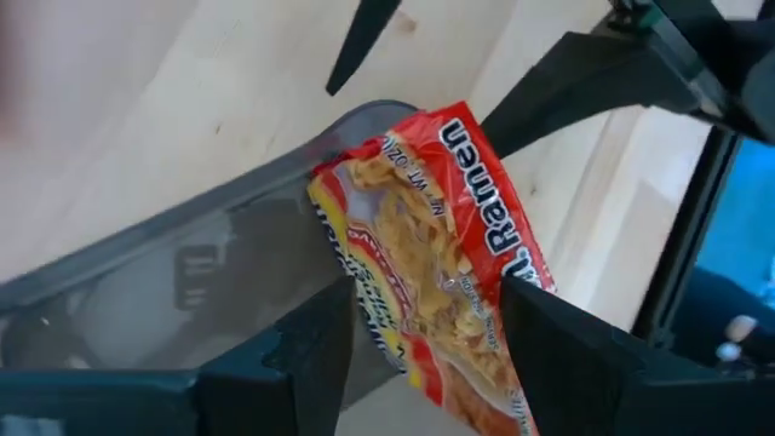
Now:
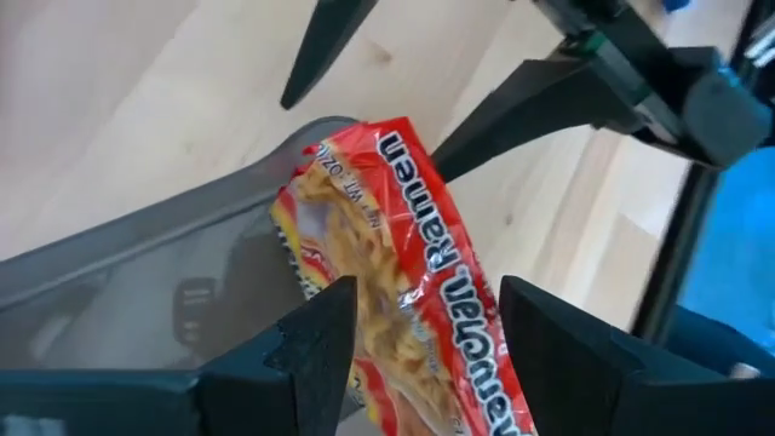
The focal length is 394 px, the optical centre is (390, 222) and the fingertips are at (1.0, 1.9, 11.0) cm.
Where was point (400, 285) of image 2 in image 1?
[461, 267]
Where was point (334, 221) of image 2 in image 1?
[389, 205]
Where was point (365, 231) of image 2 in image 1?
[427, 218]
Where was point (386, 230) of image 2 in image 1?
[450, 217]
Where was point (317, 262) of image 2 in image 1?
[364, 242]
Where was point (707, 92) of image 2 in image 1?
[769, 71]
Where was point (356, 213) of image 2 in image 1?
[417, 200]
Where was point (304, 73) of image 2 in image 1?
[348, 62]
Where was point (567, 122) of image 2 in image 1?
[619, 102]
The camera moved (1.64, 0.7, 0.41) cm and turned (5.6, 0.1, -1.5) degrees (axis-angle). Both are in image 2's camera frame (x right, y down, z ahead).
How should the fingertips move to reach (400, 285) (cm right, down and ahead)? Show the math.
Same point in image 1: (461, 267)
Lens distortion: small
Without the rotation = (461, 267) rotated by (-5.6, -0.1, 1.5) degrees = (460, 308)
Parallax in x = 460 - 400 = 60 px
Pixels from centre = 460 - 390 = 70 px
Depth = (focal length · move right - pixels from centre · move ahead) / parallax = (394 · 1.64 - 70 · 0.41) / 60 = (646.16 - 28.7) / 60 = 617.46 / 60 = 10.3 cm
Right of the camera = (x - centre x) · depth / focal length = (400 - 390) · 10.3 / 394 = 0.3 cm
Down from the camera = (y - centre y) · depth / focal length = (285 - 222) · 10.3 / 394 = 1.6 cm
From the fingertips = (right, down, depth) - fingertips = (0.3, 1.6, 10.3) - (1.0, 1.9, 11.0) = (-0.7, -0.3, -0.7) cm
Would the fingertips close on that exact spot? yes
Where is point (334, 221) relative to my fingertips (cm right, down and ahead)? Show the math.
Same point in image 1: (389, 205)
Lens distortion: small
Without the rotation = (389, 205) rotated by (-5.6, -0.1, 1.5) degrees = (388, 244)
Parallax in x = 388 - 334 = 54 px
Pixels from centre = 388 - 390 = -2 px
Depth = (focal length · move right - pixels from centre · move ahead) / parallax = (394 · 1.64 - (-2) · 0.41) / 54 = (646.16 - (-0.82)) / 54 = 646.98 / 54 = 12.0 cm
Right of the camera = (x - centre x) · depth / focal length = (334 - 390) · 12.0 / 394 = -1.7 cm
Down from the camera = (y - centre y) · depth / focal length = (221 - 222) · 12.0 / 394 = 0.0 cm
From the fingertips = (right, down, depth) - fingertips = (-1.7, 0.0, 12.0) - (1.0, 1.9, 11.0) = (-2.7, -1.9, 1.0) cm
Would the fingertips close on that exact spot? no
